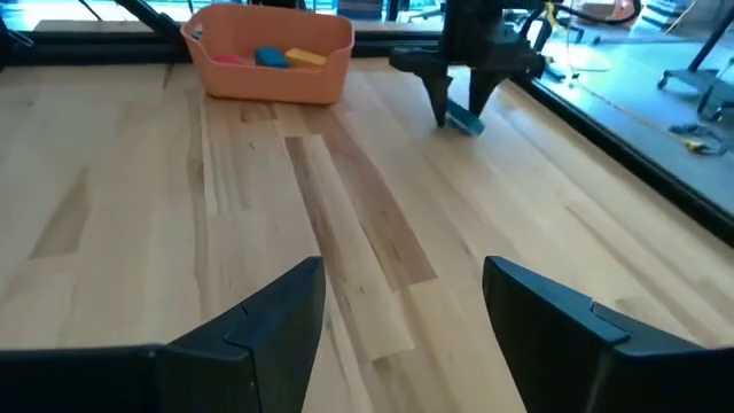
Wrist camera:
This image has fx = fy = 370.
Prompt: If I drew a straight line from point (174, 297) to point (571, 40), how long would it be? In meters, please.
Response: Around 4.348 m, point to point.

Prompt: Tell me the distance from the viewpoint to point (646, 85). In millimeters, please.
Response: 3105 mm, roughly.

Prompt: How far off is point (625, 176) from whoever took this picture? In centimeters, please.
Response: I'd estimate 46.2 cm.

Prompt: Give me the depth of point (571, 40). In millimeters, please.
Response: The camera is 3663 mm from point (571, 40).

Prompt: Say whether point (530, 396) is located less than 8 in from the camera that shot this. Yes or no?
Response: yes

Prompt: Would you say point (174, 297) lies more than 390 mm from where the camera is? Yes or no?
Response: no

